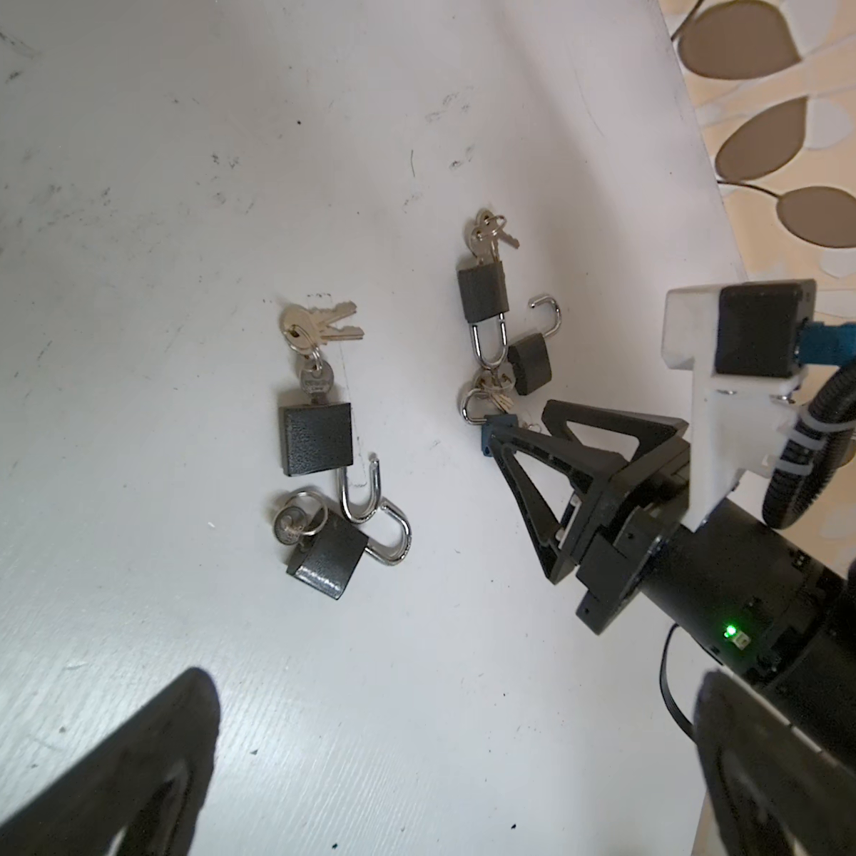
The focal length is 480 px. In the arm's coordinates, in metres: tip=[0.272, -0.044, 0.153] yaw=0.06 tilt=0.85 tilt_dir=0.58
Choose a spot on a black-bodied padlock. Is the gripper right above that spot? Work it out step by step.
Black-bodied padlock: at (314, 426)
Spot straight below the gripper: (206, 539)
Gap right in the image ≈ 0.042 m
Gap up in the image ≈ 0.042 m
Image right, in the arm's axes = (cos(yaw), sin(yaw)) = (cos(0.06), sin(0.06)) = (0.998, 0.060)
Image up, in the arm's axes = (-sin(yaw), cos(yaw)) = (-0.060, 0.998)
Move = gap right × image right + gap up × image up = 0.042 × (0.998, 0.060) + 0.042 × (-0.060, 0.998) = (0.039, 0.044) m
Target = tip + move = (0.272, -0.044) + (0.039, 0.044) = (0.311, 0.000) m
Distance to move = √(0.039² + 0.044²) = 0.059 m
Lined up (within 0.02 m)? 0.059 ≥ 0.02, so no
